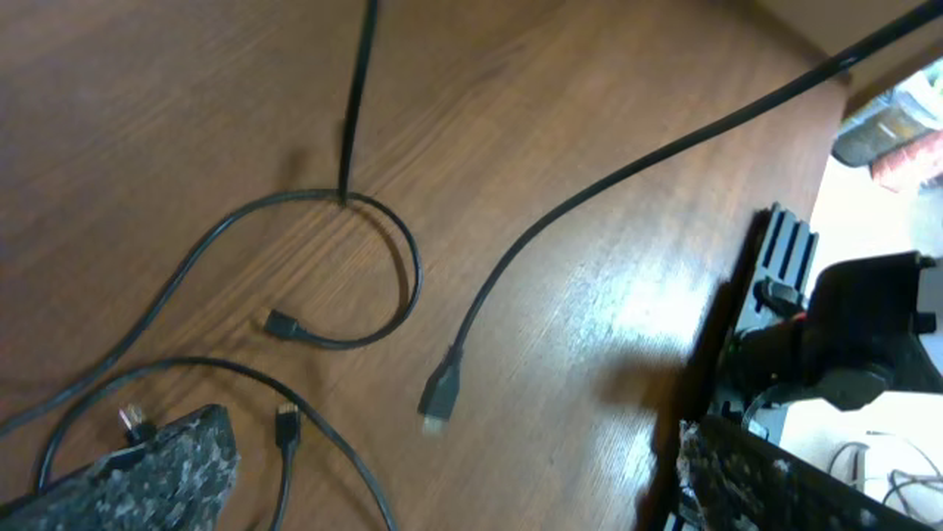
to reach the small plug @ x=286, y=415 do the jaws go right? No.
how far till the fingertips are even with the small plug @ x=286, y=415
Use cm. Approx. 17.1 centimeters.
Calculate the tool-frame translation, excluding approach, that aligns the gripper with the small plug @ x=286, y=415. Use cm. Left 12.4 centimeters; down 15.7 centimeters.
